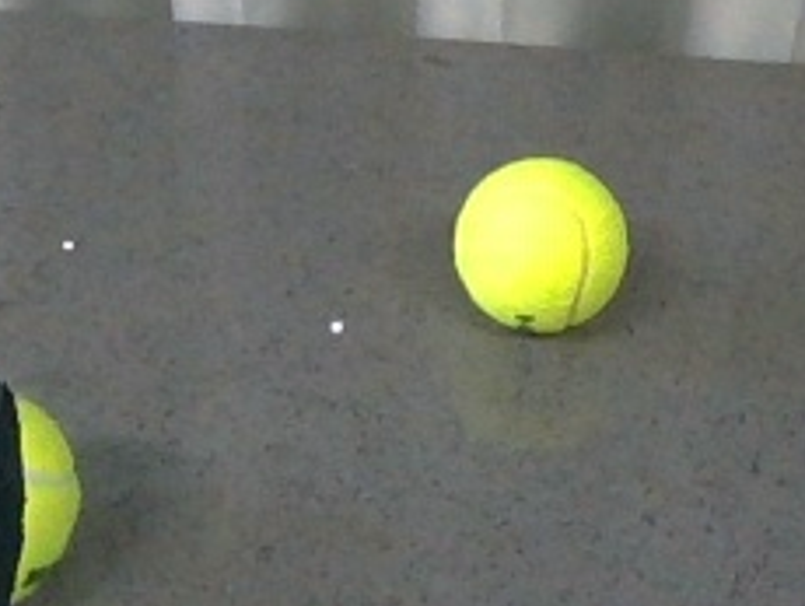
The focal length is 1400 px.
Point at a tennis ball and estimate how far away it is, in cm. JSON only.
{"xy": [544, 222], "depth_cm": 52.3}
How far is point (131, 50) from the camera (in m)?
0.736
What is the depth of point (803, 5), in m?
0.742
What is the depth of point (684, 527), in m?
0.470
